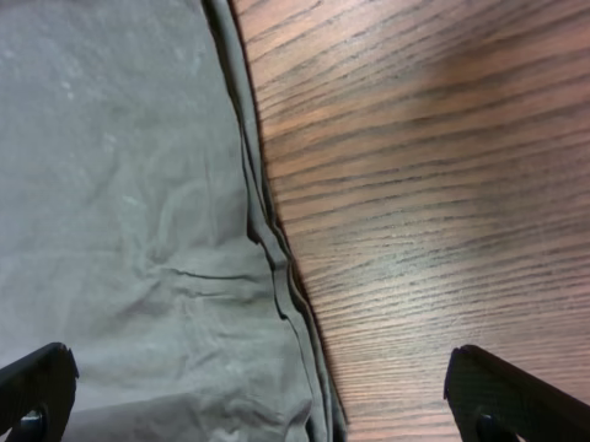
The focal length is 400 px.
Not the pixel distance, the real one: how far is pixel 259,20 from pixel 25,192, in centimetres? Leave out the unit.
17.3
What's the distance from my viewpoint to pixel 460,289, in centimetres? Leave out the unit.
18.1
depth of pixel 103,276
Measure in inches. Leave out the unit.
9.3
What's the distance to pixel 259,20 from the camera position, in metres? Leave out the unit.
0.151
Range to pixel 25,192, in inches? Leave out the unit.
8.7
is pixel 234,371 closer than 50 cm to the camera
yes
